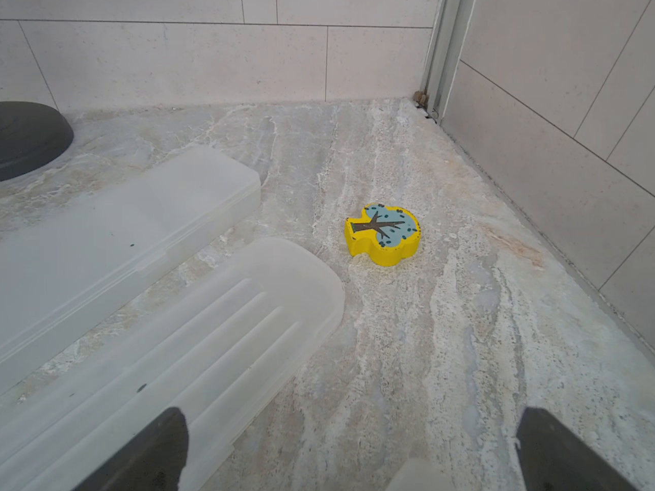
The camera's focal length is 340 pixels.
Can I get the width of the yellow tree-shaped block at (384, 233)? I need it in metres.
It measures about 0.056 metres.

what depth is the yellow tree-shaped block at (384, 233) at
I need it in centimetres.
It's 25.5 centimetres away.

